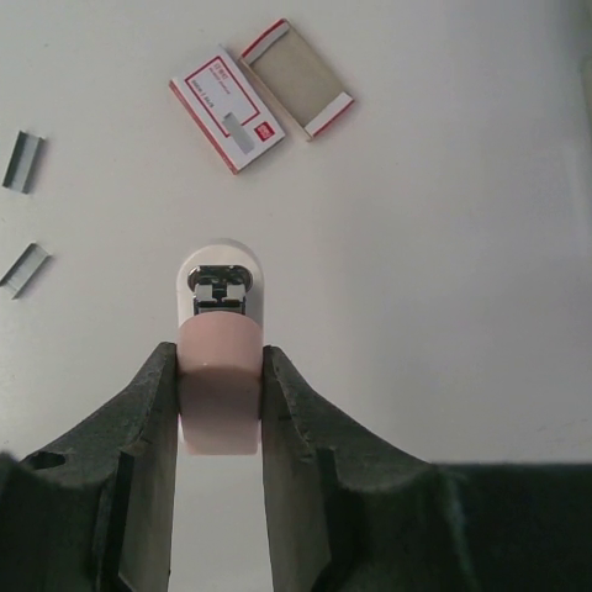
### Tell me how long the red-and-white box near <213, 91> is, end to end. Roughly is fine. Answer in a sentence.
The estimated length of the red-and-white box near <213, 91> is 67 mm.

### what is distance of the red-and-white box near <213, 91> to the camera
Roughly is fine. Answer in a sentence.
In camera coordinates, the red-and-white box near <213, 91> has a depth of 319 mm.

### Find the true width of the red-and-white box near <213, 91>. Roughly is fine. Answer in a sentence.
Width-wise, the red-and-white box near <213, 91> comes in at 40 mm.

